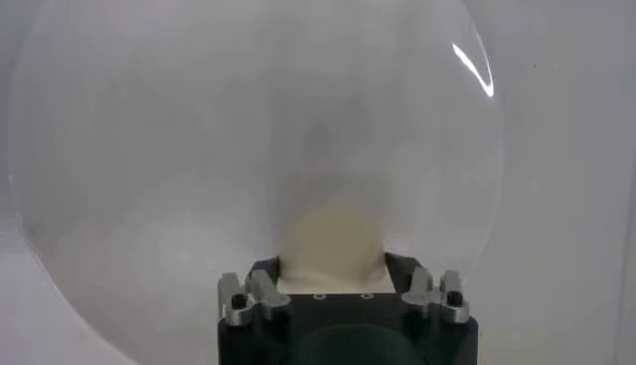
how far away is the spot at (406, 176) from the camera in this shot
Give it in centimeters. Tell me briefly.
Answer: Along the camera's viewing axis, the spot at (406, 176) is 25.3 cm out.
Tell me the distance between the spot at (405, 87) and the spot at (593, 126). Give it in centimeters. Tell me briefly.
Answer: The distance separating the spot at (405, 87) and the spot at (593, 126) is roughly 21.3 cm.
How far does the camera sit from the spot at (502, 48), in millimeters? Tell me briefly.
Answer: The estimated depth of the spot at (502, 48) from the camera is 269 mm.
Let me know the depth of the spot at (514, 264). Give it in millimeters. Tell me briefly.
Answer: Measured from the camera, the spot at (514, 264) is 303 mm away.
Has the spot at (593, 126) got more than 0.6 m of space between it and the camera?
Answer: No.
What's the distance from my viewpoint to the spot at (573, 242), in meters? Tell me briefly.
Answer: The camera is separated from the spot at (573, 242) by 0.324 m.
